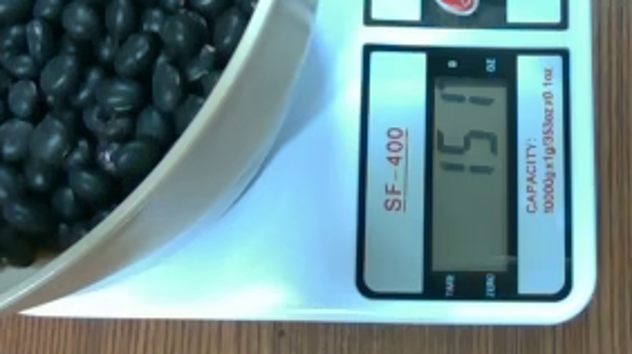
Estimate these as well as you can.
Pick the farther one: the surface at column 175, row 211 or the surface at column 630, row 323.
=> The more distant is the surface at column 630, row 323.
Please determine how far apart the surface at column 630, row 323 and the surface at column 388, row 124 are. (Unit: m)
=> My estimate is 0.086 m.
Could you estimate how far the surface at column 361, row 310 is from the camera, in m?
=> About 0.188 m.
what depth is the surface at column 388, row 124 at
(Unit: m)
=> 0.195 m or so.
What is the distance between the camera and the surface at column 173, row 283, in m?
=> Looks like 0.201 m.
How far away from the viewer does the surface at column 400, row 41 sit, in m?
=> The depth is 0.198 m.
